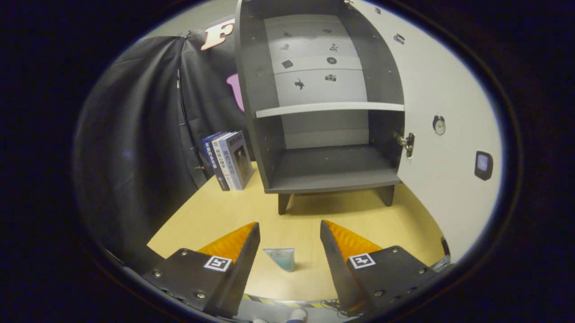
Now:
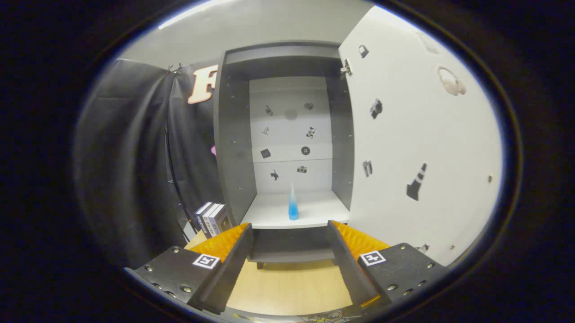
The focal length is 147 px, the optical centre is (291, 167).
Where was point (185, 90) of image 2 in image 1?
[197, 44]
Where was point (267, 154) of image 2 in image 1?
[290, 64]
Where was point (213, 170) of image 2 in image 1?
[229, 102]
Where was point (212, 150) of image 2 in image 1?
[228, 80]
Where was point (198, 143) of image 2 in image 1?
[212, 79]
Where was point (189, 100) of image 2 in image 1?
[203, 48]
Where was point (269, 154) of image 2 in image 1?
[291, 64]
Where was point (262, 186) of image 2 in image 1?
[285, 97]
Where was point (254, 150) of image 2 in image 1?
[274, 62]
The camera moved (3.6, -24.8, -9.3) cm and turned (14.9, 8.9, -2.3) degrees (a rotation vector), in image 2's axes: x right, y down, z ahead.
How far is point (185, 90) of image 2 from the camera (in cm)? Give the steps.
Match in image 1: (197, 44)
Lens distortion: too large to triangulate
Estimated depth: about 60.2 cm
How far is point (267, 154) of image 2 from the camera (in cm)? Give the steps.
Match in image 1: (290, 64)
Lens distortion: too large to triangulate
Estimated depth: about 60.8 cm
